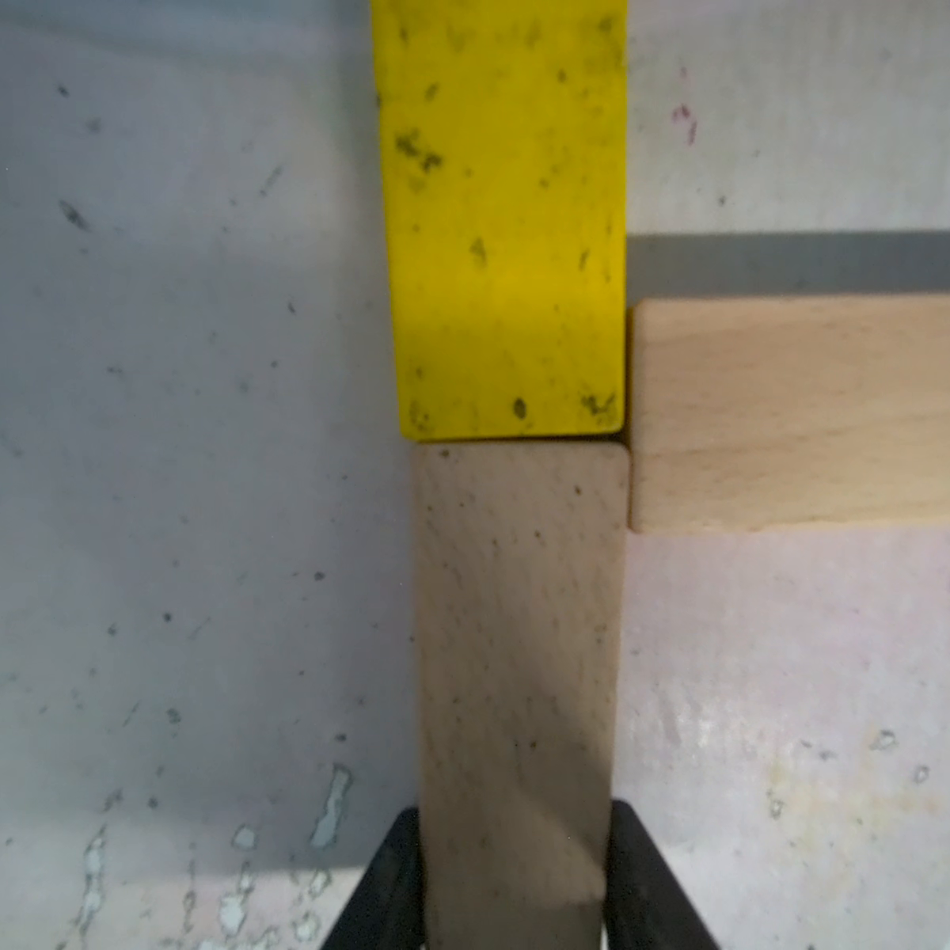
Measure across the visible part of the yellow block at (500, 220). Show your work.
Real size ≈ 3.0 cm
Endpoints: (385, 220), (624, 220)
Size in the image = 624 - 385 = 239 px
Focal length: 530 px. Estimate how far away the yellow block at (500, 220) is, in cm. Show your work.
Distance from the camera = focal length * real size / size in the image = 530 * 3.0 / 239 = 6.7 cm
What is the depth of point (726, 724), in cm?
9.4
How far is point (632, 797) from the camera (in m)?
0.10
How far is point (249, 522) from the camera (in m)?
0.08
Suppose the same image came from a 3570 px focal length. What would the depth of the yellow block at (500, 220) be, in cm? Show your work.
Distance from the camera = focal length * real size / size in the image = 3570 * 3.0 / 239 = 44.8 cm
